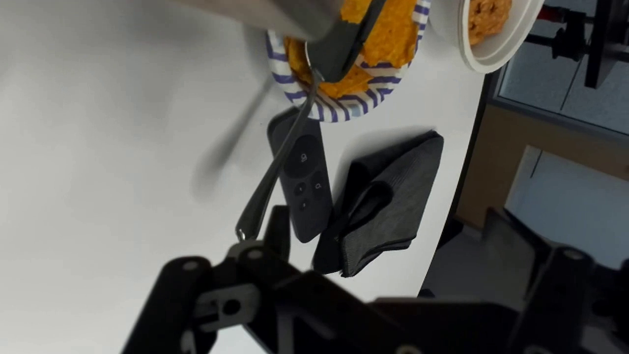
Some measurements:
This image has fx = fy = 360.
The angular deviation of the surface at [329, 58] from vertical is 88 deg.
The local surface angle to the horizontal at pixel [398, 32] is 19 deg.
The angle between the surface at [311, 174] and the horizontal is 1 deg.
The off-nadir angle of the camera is 50 deg.
